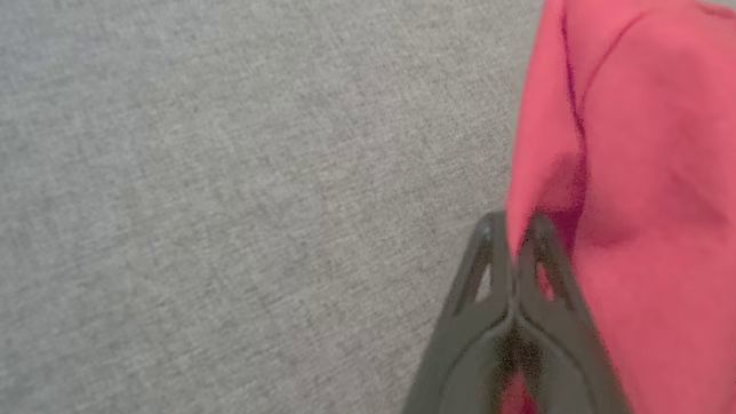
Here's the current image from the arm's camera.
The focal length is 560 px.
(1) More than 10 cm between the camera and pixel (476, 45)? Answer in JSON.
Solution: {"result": true}
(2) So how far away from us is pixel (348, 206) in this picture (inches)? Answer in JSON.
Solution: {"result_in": 5.9}
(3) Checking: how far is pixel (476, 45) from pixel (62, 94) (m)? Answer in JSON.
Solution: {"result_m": 0.113}
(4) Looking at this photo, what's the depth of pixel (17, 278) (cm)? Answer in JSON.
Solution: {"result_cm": 13.3}
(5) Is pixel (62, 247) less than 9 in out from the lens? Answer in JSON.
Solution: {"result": true}
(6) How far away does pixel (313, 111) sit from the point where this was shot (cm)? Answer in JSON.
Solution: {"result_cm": 16.0}
